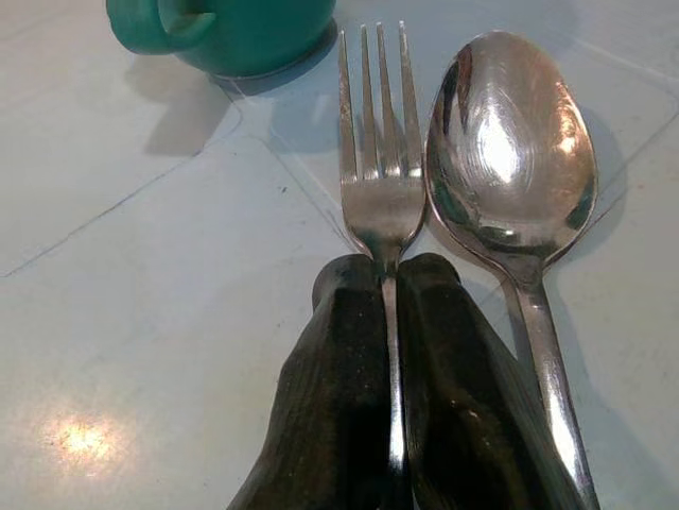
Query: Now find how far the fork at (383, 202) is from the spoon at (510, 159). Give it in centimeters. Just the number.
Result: 3.5
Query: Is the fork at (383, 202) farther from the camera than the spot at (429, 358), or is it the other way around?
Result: fork at (383, 202)
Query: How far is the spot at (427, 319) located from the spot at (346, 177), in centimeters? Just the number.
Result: 6.1
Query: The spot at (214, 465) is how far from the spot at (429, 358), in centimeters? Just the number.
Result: 4.9
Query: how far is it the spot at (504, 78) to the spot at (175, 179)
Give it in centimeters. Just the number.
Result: 10.1
